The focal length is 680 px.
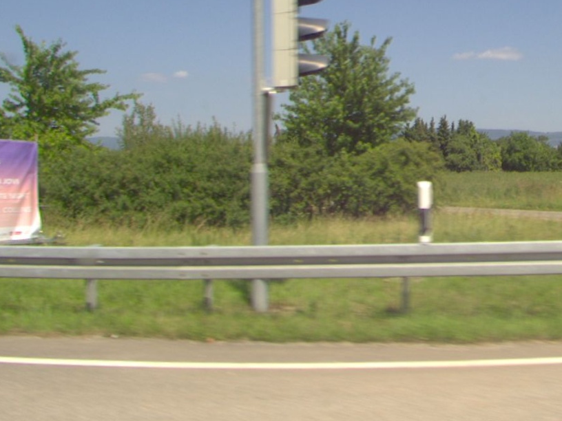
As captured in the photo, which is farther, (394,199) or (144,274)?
(394,199)

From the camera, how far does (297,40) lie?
23.0ft

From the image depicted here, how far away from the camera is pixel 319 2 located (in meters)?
7.30

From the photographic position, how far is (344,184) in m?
19.8

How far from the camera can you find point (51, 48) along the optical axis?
23.2m

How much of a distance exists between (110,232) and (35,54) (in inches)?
318

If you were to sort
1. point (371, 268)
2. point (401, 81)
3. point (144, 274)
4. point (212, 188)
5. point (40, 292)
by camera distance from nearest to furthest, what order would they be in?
point (371, 268)
point (144, 274)
point (40, 292)
point (212, 188)
point (401, 81)

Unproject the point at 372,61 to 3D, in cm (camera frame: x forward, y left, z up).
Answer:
(2133, -290, 459)

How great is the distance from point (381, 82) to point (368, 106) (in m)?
0.96

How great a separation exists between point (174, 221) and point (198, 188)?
1250 mm

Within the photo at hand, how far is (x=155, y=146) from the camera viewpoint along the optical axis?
69.3 ft

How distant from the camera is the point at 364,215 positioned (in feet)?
66.2

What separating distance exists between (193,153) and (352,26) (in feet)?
20.2

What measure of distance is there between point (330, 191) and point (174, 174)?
14.6 ft

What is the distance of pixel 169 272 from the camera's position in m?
6.92

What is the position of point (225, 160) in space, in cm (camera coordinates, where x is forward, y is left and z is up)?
(2005, 150, 138)

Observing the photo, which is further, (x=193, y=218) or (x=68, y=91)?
(x=68, y=91)

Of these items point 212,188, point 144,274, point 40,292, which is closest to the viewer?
point 144,274

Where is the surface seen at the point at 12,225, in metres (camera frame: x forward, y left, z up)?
(13.32, 4.61, -0.22)

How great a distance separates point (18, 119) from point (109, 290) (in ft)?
52.6

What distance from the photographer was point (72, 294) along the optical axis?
9.08 metres

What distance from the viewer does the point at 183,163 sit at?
68.9 feet

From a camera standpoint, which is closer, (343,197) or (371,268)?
(371,268)
